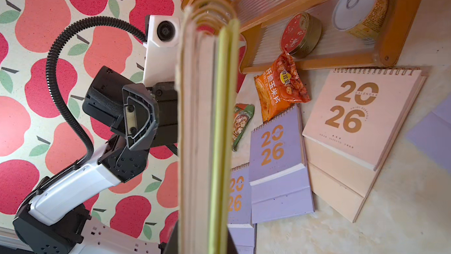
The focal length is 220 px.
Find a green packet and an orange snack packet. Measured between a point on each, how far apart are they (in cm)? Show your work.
Green packet: pixel (245, 110), depth ≈ 71.5 cm
Orange snack packet: pixel (282, 91), depth ≈ 51.0 cm
Offset in the image plane ≈ 6.0 cm
Depth offset = 71.5 − 51.0 = 20.5 cm
Distance = √(offset in the image plane² + depth offset²) = √(6.0² + 20.5²) = 21.4 cm
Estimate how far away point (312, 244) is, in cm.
35.3
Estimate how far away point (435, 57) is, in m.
0.295
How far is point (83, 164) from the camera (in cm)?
35.2
